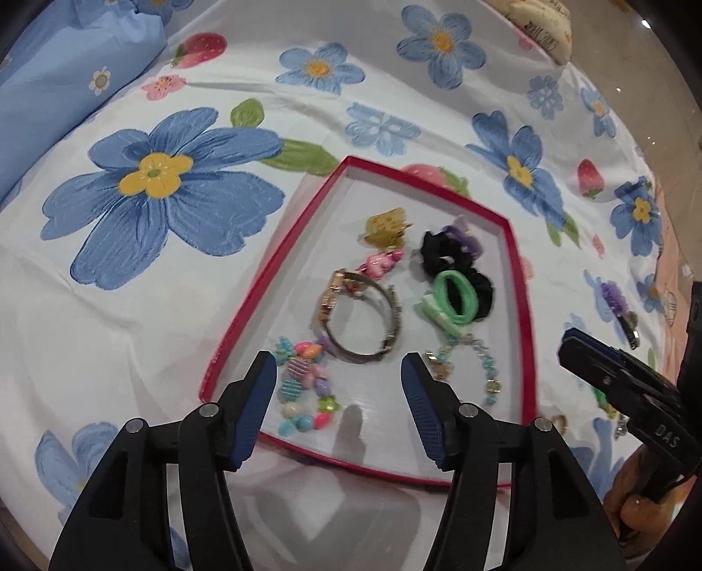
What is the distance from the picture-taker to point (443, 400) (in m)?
0.081

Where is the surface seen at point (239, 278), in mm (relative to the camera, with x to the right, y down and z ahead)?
(-70, -8, 185)

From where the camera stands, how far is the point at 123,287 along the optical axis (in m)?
0.148

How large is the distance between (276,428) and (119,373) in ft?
0.340

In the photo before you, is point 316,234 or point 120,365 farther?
point 316,234

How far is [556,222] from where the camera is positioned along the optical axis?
386 mm

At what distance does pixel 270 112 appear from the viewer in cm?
30.9

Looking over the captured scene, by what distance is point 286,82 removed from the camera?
0.332 metres

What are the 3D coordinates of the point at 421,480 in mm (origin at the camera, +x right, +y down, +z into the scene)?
(44, 103, 113)

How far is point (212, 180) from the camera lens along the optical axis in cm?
22.7

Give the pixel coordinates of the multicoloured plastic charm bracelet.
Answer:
(303, 387)

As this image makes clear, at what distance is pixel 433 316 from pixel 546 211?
0.409 m

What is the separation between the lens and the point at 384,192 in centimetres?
29.0

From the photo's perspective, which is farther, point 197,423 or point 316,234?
point 316,234

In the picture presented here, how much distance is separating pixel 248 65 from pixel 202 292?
41.5cm

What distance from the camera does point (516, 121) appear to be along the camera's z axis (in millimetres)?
391

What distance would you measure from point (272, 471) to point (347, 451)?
47 millimetres
